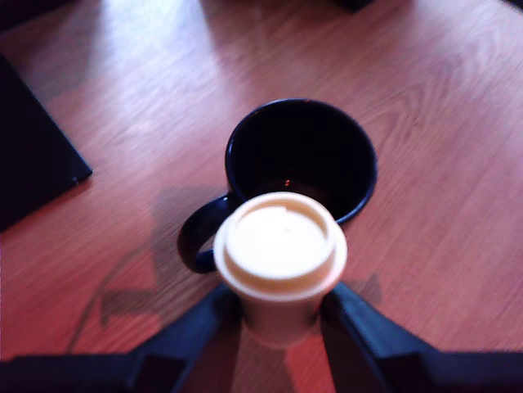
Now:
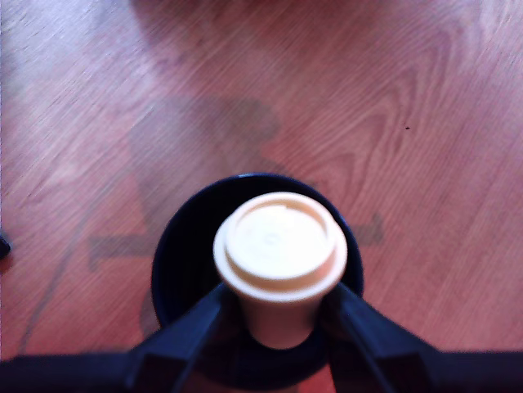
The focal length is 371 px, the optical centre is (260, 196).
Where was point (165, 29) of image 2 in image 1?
[229, 39]
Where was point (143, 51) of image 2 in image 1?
[211, 51]
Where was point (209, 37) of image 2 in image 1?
[263, 47]
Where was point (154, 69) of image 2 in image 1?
[219, 64]
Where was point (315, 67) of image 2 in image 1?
[343, 75]
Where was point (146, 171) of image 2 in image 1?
[205, 132]
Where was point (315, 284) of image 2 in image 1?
moved
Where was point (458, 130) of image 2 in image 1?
[456, 130]
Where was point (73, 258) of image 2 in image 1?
[140, 187]
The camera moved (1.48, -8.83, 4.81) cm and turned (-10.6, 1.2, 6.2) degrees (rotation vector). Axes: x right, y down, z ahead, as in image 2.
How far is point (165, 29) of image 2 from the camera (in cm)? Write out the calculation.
Same point in image 1: (229, 39)
Lens distortion: small
Without the rotation = (229, 39) rotated by (10.6, -1.2, -6.2) degrees = (195, -45)
Shift in y = -45 - 29 = -74 px
Pixels from centre = -45 - 196 = -241 px
Depth = (focal length * move down - pixels from centre * move ahead) / shift = (371 * (-8.83) - (-241) * 4.81) / (-74) = (-3275.93 - (-1159.21)) / (-74) = -2116.72 / (-74) = 28.6 cm
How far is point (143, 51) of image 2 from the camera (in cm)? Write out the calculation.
Same point in image 1: (211, 51)
Lens distortion: small
Without the rotation = (211, 51) rotated by (10.6, -1.2, -6.2) degrees = (177, -28)
Shift in y = -28 - 51 = -79 px
Pixels from centre = -28 - 196 = -224 px
Depth = (focal length * move down - pixels from centre * move ahead) / shift = (371 * (-8.83) - (-224) * 4.81) / (-79) = (-3275.93 - (-1077.44)) / (-79) = -2198.49 / (-79) = 27.8 cm
